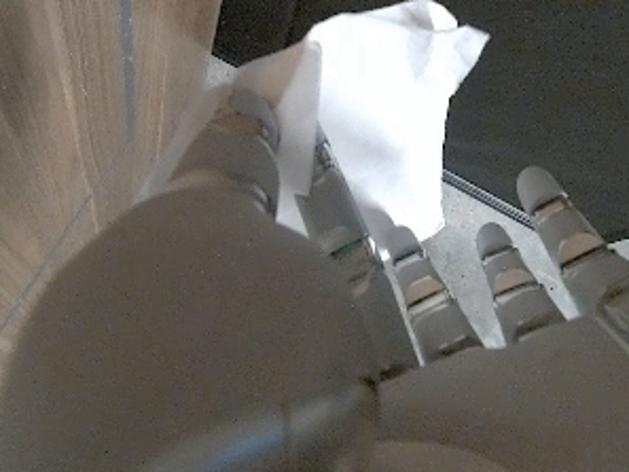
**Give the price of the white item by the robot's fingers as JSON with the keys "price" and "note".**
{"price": null, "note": "The price can't be told from the photo."}

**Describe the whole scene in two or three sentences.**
A grey robotic hand with jointed fingers fills much of the view, with a crumpled, thin white item by its thumb and one finger. A brown wood-grain surface is on the left, and a dark surface is at the upper right. Part of a grey surface shows between the fingers.

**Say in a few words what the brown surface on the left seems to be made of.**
Wood or wood-look material

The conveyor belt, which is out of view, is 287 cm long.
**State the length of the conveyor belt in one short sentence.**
The conveyor belt is 287 cm long.

**From where this photo was taken, how far away is the thin white sheet-like package near (388, 104)? No need to be exact.**
16 cm

**distance camera pixel (22, 288)
No need to be exact.**
55 cm

